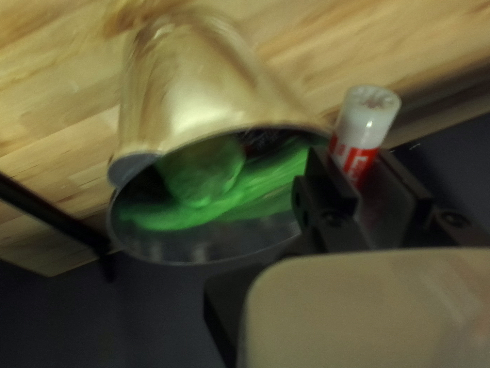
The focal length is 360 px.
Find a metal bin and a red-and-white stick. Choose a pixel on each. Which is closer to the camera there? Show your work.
Metal bin: pixel (191, 82), depth ≈ 22.2 cm
Red-and-white stick: pixel (372, 114), depth ≈ 12.1 cm
Comparison: 12.1 < 22.2
Closer to the camera: red-and-white stick
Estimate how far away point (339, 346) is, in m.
0.062
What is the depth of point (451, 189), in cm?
53.9
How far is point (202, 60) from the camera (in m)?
0.242
